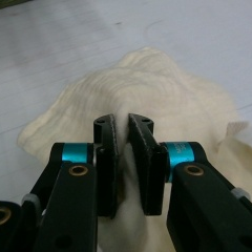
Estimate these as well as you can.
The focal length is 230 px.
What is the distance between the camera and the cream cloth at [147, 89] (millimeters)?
The depth is 158 millimeters.
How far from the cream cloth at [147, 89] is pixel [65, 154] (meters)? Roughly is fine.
Around 0.09 meters, point to point.
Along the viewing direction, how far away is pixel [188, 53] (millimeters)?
253 millimeters from the camera.
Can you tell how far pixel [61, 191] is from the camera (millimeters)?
Roughly 57 millimeters from the viewpoint.
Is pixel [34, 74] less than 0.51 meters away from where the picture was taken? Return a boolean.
true
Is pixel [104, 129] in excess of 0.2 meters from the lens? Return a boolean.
false
